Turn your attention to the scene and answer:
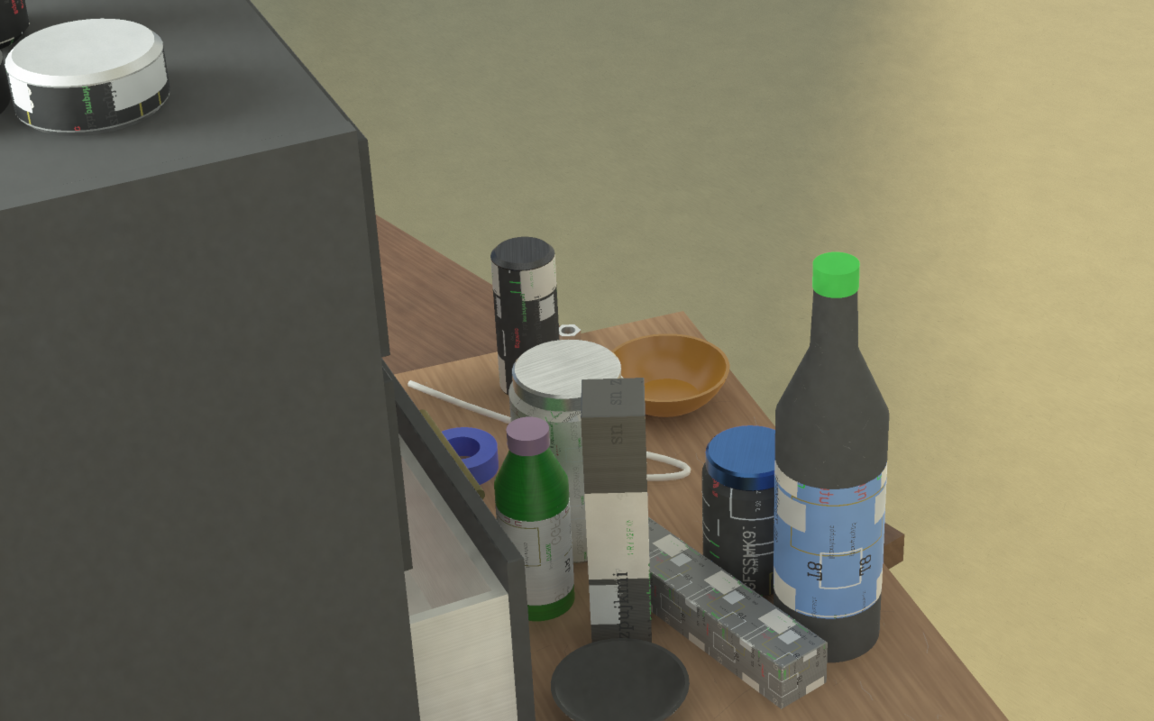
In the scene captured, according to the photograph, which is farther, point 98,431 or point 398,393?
point 398,393

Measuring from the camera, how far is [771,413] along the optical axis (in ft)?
10.02

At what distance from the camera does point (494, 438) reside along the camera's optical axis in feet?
5.54

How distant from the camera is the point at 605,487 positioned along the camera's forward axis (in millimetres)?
1406

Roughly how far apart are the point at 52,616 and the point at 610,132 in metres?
2.77

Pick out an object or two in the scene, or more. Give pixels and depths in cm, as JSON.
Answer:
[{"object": "jar", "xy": [740, 505], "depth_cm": 148.1}, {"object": "bowl", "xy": [619, 681], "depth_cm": 145.4}]

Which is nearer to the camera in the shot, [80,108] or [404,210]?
[80,108]

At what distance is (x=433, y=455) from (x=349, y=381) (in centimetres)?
25.3

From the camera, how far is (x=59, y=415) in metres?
1.12

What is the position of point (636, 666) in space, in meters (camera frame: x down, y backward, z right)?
(0.214, -1.459, 0.042)

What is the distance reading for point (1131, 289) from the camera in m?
3.31

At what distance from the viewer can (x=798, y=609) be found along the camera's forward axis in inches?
57.16

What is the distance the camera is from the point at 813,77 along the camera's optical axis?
4036 millimetres

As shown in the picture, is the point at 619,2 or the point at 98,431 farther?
the point at 619,2

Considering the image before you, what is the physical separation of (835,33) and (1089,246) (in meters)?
0.96

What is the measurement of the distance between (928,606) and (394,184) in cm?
145.6

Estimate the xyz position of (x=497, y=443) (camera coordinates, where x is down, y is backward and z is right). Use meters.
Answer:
(0.069, -1.716, -0.066)

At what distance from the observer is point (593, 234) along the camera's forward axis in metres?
3.54
